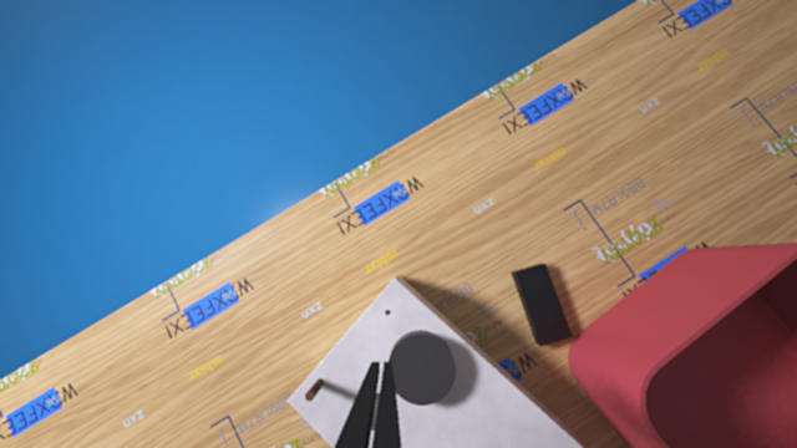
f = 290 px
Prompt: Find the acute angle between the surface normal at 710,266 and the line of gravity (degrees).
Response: roughly 90°

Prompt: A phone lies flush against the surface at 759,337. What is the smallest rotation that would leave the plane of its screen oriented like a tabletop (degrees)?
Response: roughly 0°

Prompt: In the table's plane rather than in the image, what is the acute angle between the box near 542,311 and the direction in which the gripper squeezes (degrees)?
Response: roughly 73°

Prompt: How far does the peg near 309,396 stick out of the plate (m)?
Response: roughly 0.022 metres

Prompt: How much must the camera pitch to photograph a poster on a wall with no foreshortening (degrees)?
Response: roughly 82°

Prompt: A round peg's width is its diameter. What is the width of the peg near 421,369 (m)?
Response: roughly 0.046 metres

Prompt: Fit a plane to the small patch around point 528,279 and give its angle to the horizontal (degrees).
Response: roughly 0°

